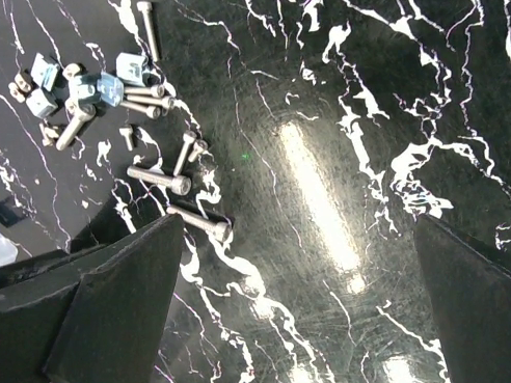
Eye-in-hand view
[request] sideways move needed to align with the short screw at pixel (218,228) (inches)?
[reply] left 2.1
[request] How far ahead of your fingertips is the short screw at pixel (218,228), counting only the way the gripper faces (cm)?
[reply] 6.6
